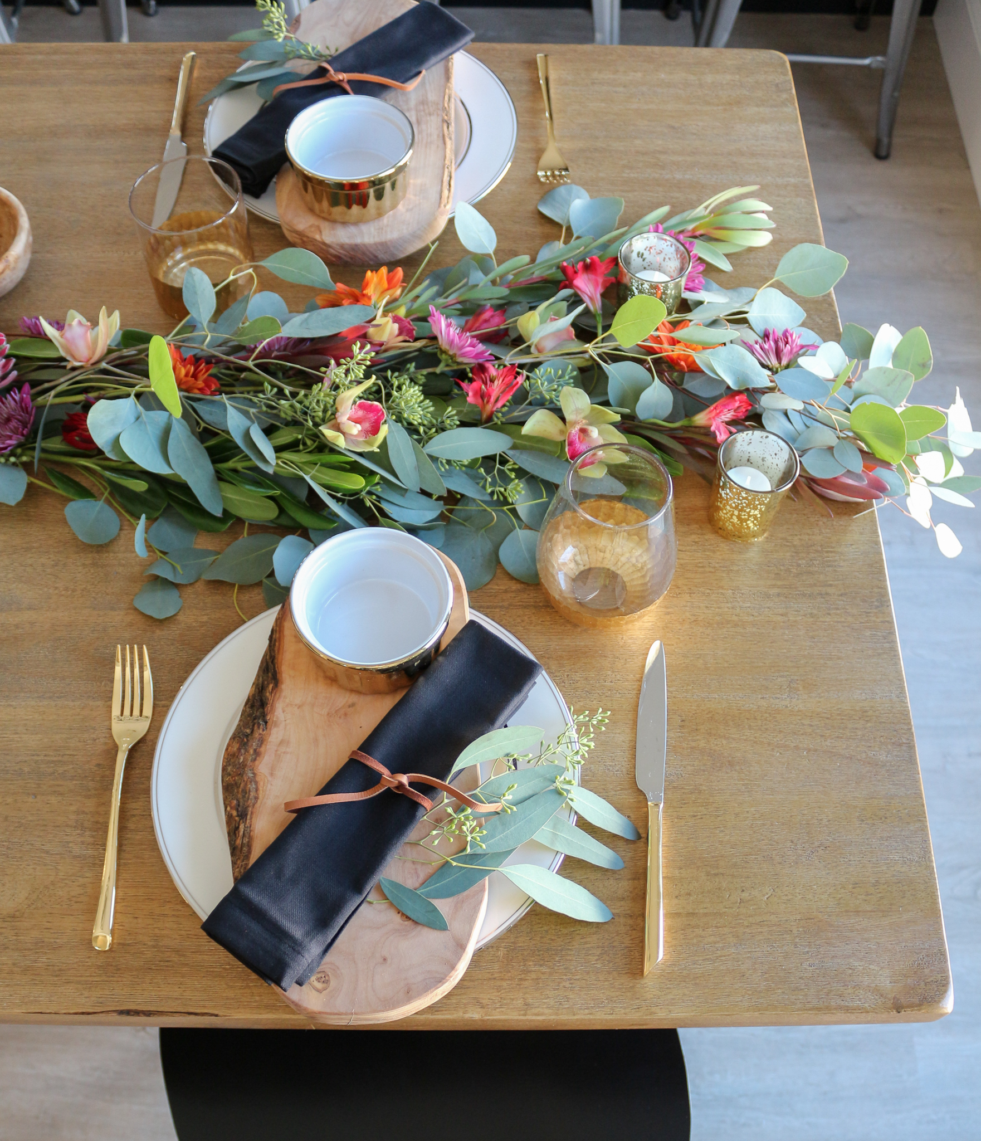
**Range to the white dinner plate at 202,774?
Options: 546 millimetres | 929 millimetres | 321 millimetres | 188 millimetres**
929 millimetres

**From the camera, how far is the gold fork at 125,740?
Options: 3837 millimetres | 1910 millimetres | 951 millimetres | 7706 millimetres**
951 millimetres

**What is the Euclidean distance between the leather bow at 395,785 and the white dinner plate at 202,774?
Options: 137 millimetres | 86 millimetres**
137 millimetres

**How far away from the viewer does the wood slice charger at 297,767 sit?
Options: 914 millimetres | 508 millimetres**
914 millimetres

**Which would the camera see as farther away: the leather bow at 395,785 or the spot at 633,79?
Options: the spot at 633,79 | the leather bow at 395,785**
the spot at 633,79

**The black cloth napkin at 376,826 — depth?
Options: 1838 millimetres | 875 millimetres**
875 millimetres

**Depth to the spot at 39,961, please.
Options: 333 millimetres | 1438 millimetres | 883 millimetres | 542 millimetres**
883 millimetres

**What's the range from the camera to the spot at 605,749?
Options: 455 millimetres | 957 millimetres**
957 millimetres

